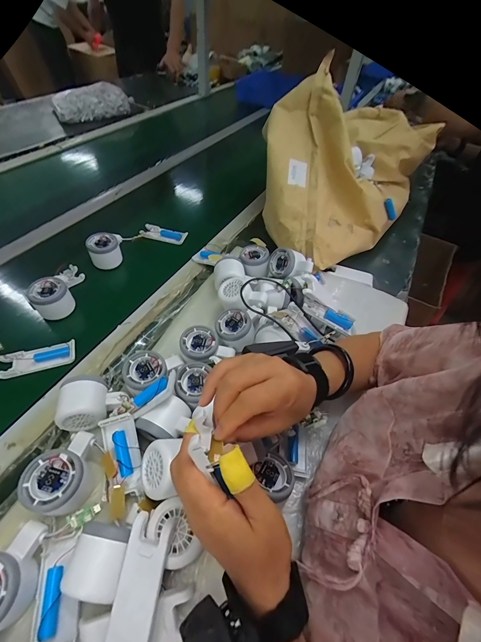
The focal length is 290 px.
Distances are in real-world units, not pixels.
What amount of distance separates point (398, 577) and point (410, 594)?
14 millimetres

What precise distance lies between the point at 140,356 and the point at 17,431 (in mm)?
183

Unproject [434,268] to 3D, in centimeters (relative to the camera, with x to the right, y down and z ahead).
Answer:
(79.2, -21.6, 116.5)

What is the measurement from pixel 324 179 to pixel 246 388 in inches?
21.42

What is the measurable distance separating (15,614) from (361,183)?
32.24 inches

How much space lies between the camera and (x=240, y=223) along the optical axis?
746mm

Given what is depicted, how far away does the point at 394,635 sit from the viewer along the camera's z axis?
18.7 cm

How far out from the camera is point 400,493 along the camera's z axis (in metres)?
0.219

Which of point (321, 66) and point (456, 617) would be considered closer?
point (456, 617)

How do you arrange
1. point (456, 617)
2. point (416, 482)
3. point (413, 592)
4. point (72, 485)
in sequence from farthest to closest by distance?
point (72, 485) > point (416, 482) > point (413, 592) > point (456, 617)

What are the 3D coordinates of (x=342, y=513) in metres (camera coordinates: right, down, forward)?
(0.098, 0.185, 0.275)

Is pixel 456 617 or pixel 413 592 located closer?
pixel 456 617

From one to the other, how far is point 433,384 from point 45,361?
507mm

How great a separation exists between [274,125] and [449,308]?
4.669ft

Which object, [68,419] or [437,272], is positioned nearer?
[68,419]

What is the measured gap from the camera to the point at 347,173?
0.603 meters

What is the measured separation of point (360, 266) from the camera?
0.643 metres

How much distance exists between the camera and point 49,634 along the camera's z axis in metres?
0.257

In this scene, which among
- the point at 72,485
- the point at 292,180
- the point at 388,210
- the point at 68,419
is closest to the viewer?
the point at 72,485

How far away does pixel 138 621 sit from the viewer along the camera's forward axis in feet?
0.804

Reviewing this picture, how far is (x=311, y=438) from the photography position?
39.9cm

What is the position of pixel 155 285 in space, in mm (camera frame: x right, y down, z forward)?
(-201, -83, 670)

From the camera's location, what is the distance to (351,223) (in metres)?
0.636
